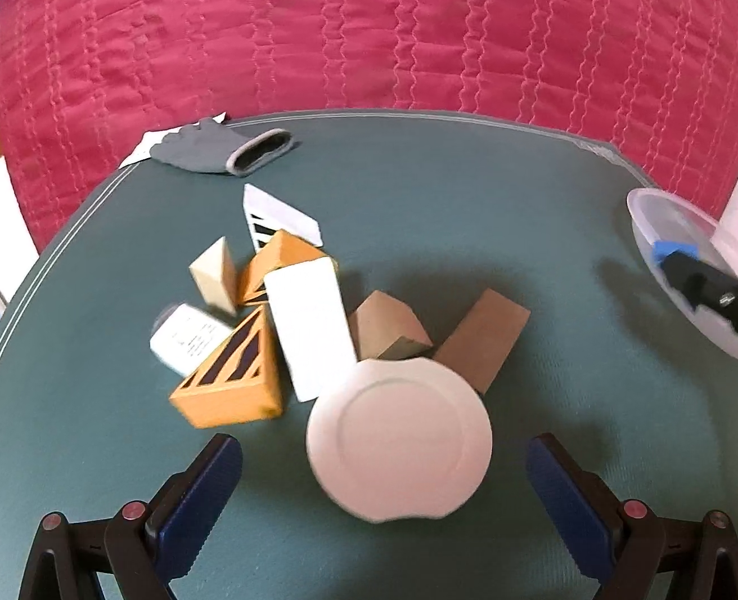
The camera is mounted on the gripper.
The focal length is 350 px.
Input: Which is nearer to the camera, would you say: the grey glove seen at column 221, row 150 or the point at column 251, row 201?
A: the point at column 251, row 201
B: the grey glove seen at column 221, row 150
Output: A
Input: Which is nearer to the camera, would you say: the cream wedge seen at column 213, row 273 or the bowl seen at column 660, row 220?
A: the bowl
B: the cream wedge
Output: B
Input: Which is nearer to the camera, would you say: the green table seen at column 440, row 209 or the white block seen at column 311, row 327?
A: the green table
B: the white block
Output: B
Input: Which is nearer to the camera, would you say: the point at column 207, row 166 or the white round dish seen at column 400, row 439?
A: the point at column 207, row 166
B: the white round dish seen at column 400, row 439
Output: B
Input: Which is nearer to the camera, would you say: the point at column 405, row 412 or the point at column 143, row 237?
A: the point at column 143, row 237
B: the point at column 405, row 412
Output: B
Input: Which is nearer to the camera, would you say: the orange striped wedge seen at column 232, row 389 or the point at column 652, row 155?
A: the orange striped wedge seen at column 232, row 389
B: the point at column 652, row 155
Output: A
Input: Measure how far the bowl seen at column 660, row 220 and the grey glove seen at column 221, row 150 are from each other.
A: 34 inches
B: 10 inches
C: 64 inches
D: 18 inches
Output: D
